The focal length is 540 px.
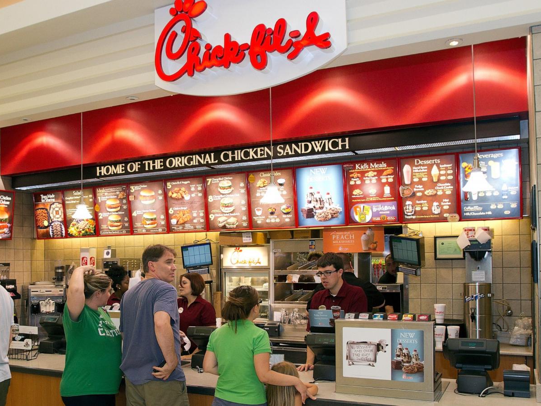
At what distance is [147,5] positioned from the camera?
12.5 ft

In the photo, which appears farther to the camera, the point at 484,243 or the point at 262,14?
the point at 484,243

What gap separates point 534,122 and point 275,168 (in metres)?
3.32

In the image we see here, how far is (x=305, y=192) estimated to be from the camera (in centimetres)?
590

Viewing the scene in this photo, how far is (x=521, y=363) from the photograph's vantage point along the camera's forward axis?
4.78 meters

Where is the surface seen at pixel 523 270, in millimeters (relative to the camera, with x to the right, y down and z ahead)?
(2465, 658, 5344)

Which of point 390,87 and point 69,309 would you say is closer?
point 69,309

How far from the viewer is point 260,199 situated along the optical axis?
616 cm

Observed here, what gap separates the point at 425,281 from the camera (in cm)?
576

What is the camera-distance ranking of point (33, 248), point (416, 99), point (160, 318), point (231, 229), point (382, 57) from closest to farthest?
point (160, 318)
point (382, 57)
point (416, 99)
point (231, 229)
point (33, 248)

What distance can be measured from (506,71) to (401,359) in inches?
112

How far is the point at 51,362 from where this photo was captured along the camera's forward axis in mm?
4283

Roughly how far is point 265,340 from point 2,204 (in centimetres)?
569

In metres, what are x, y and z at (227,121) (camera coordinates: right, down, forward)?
(-0.46, -0.87, 5.81)

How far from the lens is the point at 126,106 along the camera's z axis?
252 inches

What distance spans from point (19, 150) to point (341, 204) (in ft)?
14.4

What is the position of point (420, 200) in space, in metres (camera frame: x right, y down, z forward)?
(1.47, -0.02, 5.36)

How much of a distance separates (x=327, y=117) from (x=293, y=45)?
195cm

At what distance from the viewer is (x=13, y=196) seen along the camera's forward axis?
7.40m

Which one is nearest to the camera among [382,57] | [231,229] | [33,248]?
[382,57]

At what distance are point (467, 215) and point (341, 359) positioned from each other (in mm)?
2565

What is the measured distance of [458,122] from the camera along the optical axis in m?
4.90

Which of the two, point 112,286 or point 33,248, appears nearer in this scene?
point 112,286
